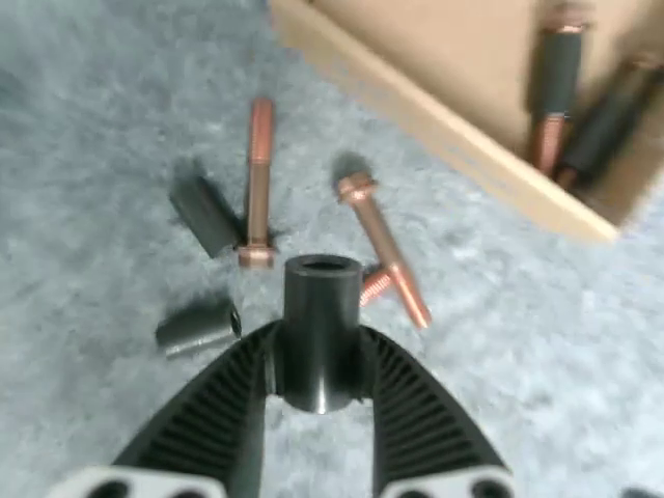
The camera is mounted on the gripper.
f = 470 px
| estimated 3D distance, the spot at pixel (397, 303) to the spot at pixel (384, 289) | 0.9 cm. |
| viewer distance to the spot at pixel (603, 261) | 22.3 cm. |
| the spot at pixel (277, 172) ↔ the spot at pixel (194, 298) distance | 7.0 cm. |
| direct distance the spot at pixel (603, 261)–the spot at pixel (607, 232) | 6.1 cm. |
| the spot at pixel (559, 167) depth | 20.8 cm. |
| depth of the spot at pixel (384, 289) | 22.1 cm. |
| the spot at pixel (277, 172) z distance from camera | 21.4 cm. |
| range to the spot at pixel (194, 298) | 21.8 cm. |
